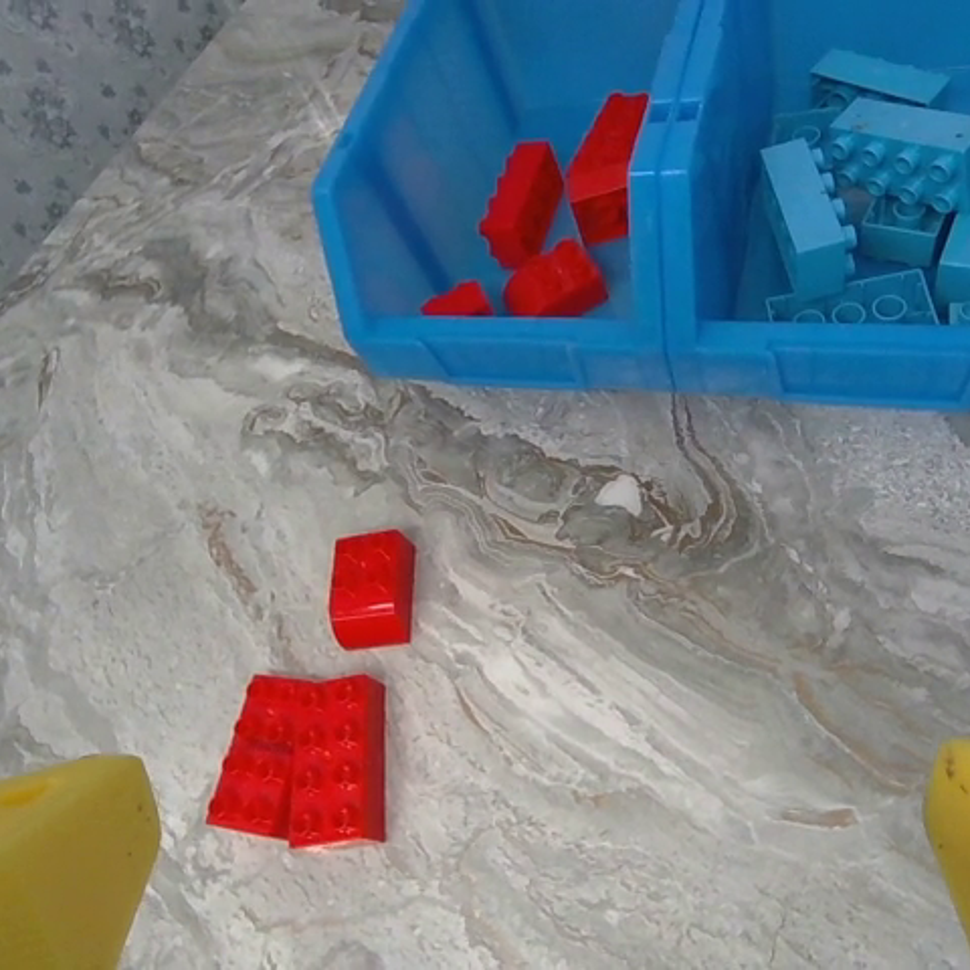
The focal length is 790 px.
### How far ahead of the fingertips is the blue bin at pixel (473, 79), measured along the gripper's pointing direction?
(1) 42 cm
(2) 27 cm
1

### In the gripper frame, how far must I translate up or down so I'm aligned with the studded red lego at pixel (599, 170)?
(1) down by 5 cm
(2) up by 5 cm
2

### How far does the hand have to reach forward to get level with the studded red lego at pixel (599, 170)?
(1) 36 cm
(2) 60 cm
1

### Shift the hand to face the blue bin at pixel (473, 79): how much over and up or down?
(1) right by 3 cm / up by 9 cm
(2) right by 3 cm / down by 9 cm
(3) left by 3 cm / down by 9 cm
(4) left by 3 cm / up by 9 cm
4

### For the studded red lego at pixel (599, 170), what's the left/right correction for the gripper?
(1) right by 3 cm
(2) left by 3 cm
1

